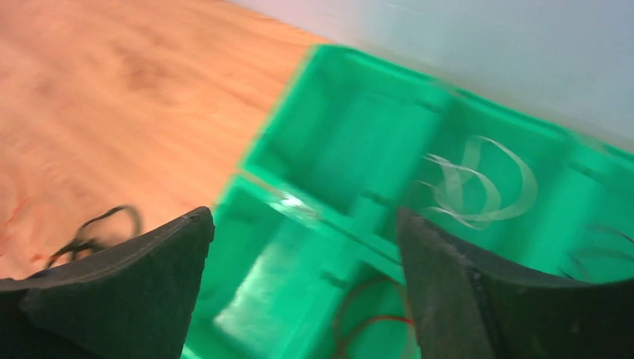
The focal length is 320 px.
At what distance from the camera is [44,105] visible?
0.467 m

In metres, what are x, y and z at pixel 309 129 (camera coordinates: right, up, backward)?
(-0.005, 0.054, -0.361)

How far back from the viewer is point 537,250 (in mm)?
220

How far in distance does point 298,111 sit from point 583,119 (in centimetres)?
26.4

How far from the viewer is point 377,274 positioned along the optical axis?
0.305 metres

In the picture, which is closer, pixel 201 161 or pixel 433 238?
pixel 433 238

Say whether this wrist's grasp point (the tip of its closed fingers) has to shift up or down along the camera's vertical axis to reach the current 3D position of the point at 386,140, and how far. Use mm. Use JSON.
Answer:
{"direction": "up", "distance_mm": 58}

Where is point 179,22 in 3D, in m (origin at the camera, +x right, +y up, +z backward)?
(-0.192, 0.222, -0.456)

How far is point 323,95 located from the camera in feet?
1.189

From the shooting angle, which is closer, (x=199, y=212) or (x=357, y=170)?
(x=199, y=212)

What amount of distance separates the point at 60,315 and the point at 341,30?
366 millimetres

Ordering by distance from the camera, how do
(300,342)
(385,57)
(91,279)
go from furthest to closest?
(385,57)
(300,342)
(91,279)

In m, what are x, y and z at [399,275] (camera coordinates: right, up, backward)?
(0.062, -0.071, -0.233)

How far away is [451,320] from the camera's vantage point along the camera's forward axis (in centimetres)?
8.7

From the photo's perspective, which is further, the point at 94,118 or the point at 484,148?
the point at 94,118

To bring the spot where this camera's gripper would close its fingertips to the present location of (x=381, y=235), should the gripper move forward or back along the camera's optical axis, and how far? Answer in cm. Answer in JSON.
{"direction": "forward", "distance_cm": 11.0}

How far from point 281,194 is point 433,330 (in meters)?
0.183

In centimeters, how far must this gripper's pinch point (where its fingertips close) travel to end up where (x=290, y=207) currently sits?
11.5

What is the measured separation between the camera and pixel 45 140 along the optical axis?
1.468 feet

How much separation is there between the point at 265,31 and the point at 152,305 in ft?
1.306

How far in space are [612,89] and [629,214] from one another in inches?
4.55

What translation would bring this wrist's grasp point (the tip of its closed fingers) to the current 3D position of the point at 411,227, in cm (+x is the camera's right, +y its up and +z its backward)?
(4.3, -0.1, 2.7)

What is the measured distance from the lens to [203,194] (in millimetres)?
373

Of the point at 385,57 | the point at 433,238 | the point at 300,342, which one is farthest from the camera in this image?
the point at 385,57

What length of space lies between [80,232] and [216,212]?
23.0cm

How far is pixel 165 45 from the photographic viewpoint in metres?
0.449

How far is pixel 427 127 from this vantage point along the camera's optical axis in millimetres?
277
